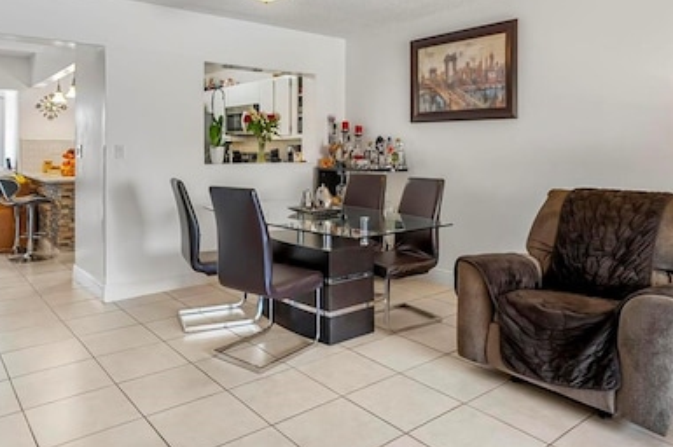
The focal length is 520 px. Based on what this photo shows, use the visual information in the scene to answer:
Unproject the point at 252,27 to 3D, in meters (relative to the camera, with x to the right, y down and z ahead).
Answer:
(-0.78, -1.83, 4.64)

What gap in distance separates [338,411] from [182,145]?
2732mm

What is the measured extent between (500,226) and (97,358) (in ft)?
9.79

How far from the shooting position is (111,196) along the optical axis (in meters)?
4.01

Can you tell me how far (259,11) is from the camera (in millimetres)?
4264

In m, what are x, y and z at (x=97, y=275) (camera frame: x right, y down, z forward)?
(-1.95, 0.41, 4.26)

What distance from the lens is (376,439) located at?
2.24 meters

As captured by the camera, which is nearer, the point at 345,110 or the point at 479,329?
the point at 479,329

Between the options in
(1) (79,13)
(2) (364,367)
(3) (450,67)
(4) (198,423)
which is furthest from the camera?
(3) (450,67)

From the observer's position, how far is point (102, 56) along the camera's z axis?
154 inches

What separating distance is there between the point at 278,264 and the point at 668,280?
2161 mm

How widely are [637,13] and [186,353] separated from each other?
3.50 metres

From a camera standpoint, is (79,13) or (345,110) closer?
(79,13)

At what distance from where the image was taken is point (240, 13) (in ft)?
14.1

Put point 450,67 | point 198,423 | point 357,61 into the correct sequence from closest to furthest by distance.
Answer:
point 198,423
point 450,67
point 357,61

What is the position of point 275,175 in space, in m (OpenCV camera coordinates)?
(-0.60, -0.48, 5.02)

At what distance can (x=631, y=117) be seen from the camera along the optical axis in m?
3.37

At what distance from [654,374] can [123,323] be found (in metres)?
3.04

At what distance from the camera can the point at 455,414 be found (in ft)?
8.04

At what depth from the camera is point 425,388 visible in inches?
106

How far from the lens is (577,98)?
362 centimetres

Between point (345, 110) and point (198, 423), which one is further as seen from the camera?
point (345, 110)

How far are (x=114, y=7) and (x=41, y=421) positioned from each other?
117 inches
